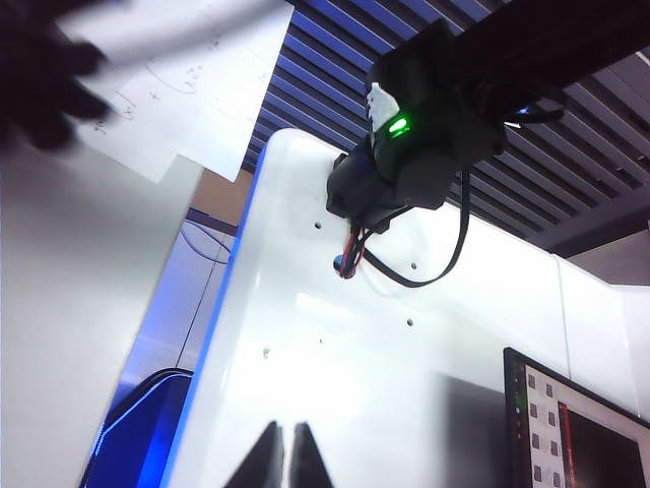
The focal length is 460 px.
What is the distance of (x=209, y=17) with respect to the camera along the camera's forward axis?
0.376 m

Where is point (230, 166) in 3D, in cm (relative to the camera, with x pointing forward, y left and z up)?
(33.5, 7.5, 5.7)

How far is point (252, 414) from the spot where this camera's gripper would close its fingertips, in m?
0.192

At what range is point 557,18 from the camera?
21.7 centimetres

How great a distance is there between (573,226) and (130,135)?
1.191 metres

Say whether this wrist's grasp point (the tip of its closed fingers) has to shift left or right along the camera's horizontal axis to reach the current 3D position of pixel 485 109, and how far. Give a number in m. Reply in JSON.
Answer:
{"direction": "right", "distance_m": 0.091}

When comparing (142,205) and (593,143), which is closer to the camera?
(142,205)

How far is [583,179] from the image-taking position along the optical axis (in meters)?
1.097

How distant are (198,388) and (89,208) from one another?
0.405 feet

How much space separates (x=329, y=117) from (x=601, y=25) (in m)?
0.926

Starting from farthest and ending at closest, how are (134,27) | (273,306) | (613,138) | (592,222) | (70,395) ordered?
(592,222) → (613,138) → (134,27) → (273,306) → (70,395)

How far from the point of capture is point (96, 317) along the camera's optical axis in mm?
254

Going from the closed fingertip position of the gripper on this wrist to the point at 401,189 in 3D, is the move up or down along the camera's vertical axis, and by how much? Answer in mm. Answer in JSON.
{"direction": "up", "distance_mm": 74}

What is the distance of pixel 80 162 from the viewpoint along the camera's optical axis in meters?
0.281

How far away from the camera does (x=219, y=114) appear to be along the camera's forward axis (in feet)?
1.137

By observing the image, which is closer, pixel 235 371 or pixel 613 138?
pixel 235 371

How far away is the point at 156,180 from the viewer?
0.990ft

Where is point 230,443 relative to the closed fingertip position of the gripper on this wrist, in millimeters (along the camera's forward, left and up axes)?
(166, 49, -74)

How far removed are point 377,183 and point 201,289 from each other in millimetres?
821

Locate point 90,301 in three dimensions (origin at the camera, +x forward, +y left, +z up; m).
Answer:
(0.256, 0.134, -0.031)

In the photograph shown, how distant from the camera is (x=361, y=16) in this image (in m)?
0.873

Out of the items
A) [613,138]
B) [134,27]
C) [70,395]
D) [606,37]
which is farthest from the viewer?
[613,138]

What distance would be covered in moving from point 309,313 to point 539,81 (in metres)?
0.196

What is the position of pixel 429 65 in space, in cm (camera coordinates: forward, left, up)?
(25.8, -5.3, 10.0)

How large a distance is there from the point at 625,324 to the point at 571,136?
0.597 meters

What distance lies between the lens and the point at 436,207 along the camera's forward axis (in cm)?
32.1

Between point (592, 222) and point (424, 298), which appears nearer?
point (424, 298)
